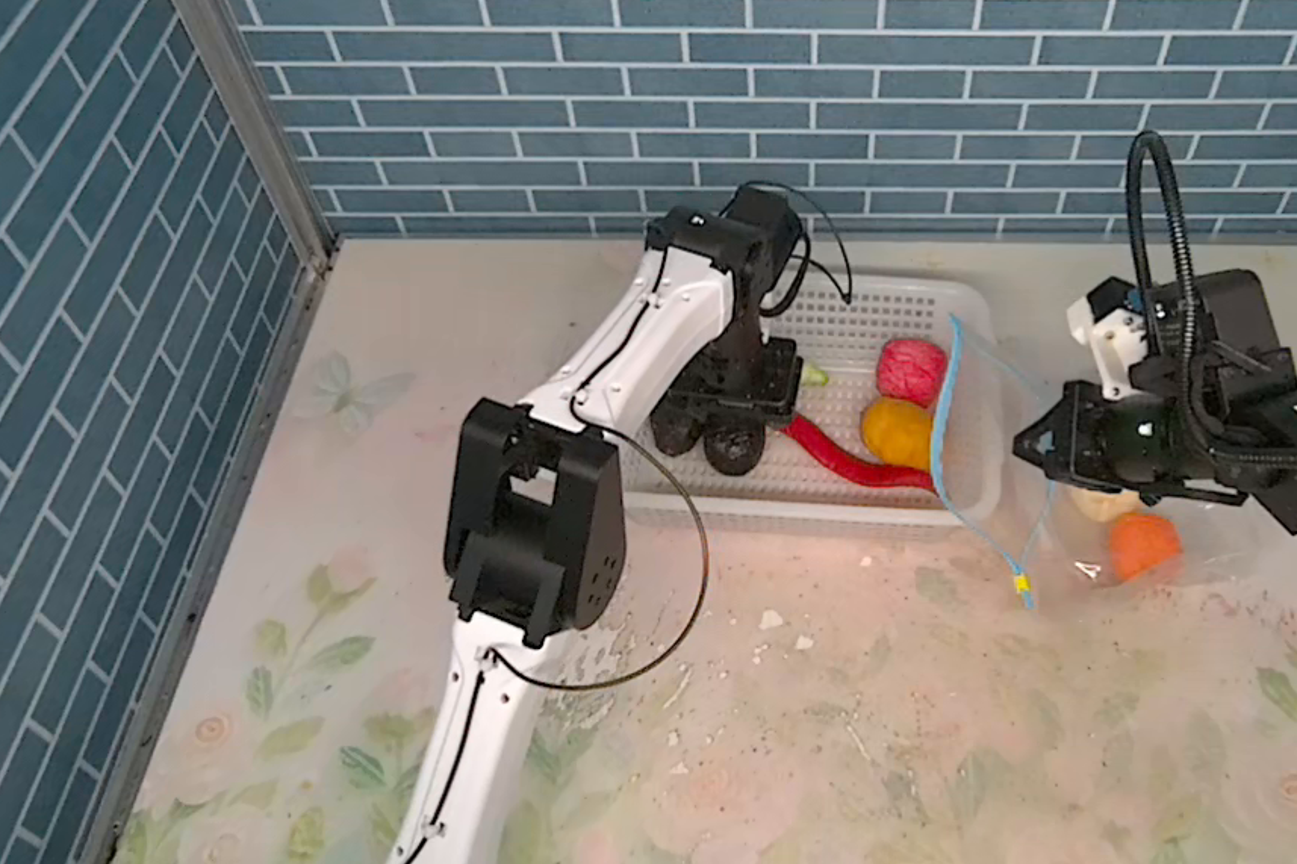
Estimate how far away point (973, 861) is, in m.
0.83
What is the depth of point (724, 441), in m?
1.00
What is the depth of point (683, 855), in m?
0.83
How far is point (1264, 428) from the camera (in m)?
0.60
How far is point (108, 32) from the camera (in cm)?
90.9
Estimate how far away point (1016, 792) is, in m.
0.86
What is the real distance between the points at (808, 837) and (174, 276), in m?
0.73
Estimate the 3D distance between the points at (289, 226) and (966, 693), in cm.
86.7
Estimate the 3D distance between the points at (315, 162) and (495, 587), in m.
0.72
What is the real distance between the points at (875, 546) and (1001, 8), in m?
0.51
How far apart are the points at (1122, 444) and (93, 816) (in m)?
0.85
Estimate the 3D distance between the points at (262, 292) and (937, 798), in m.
0.84
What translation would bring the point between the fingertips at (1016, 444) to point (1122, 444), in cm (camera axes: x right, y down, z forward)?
4.7, -1.1, -11.4
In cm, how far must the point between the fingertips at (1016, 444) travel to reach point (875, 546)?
21.2
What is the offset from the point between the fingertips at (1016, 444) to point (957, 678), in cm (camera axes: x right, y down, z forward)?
-3.4, 20.1, 7.9
